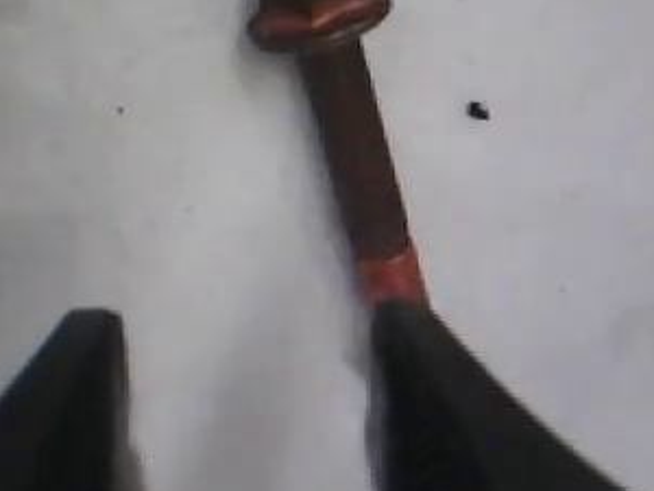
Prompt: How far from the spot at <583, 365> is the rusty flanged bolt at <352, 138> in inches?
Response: 2.7

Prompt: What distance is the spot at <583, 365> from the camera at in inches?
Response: 7.9

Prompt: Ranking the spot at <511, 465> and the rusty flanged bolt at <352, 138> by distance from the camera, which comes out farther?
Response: rusty flanged bolt at <352, 138>

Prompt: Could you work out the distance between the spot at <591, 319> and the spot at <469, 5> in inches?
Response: 2.5

